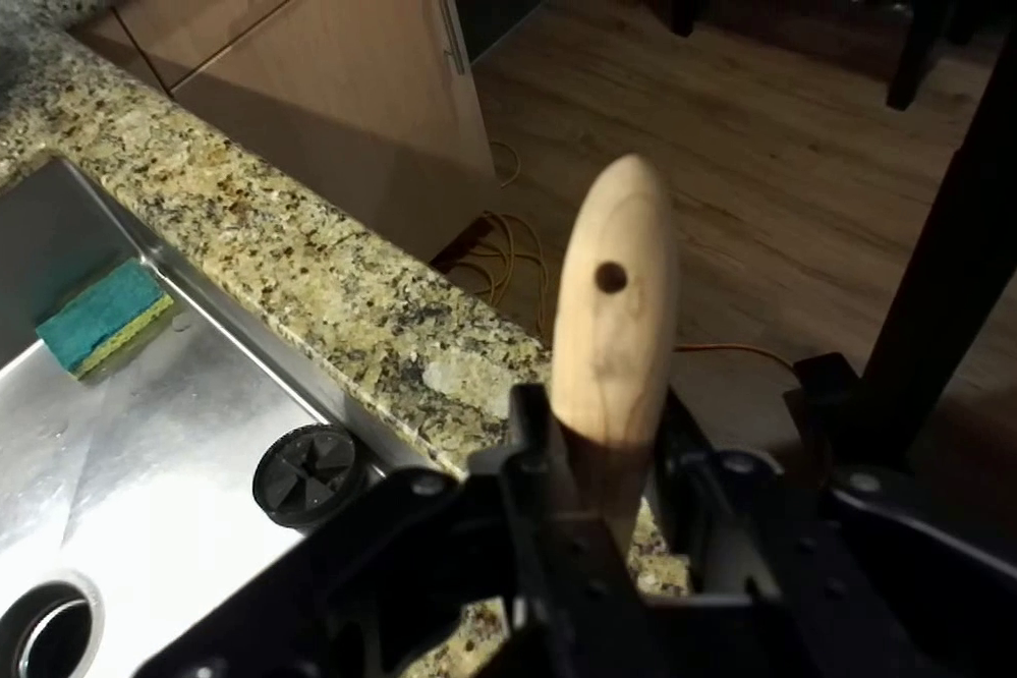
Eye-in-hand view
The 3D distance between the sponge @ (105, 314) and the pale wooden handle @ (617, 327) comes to 0.665 m.
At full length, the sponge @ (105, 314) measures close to 0.113 m.
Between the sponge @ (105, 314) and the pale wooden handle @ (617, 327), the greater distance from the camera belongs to the sponge.
